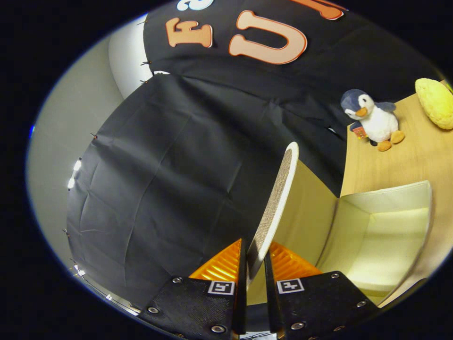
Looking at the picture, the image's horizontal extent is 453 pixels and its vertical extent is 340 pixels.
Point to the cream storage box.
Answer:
[383,231]

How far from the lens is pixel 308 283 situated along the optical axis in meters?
0.053

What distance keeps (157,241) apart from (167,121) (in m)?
0.753

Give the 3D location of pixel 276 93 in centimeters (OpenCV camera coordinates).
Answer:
(25.8, -49.3, 74.1)

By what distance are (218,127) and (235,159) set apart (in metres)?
0.229

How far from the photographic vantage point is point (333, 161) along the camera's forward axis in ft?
2.586

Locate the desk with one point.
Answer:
[422,156]

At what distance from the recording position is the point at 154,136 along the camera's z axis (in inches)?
32.51

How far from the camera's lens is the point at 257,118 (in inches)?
32.41

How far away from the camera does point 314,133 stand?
2.557 ft

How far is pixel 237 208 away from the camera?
716 mm

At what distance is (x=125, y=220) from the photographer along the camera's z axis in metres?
0.683

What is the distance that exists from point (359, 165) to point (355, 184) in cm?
8.4

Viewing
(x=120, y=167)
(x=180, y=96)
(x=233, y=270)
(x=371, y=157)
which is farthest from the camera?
(x=180, y=96)

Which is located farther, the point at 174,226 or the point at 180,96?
the point at 180,96

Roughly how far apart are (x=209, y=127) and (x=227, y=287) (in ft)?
2.777

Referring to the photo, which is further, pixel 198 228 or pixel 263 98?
pixel 263 98

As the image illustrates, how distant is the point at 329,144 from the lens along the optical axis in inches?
30.40

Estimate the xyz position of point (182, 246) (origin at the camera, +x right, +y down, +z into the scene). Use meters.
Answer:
(-0.236, 0.417, 0.657)
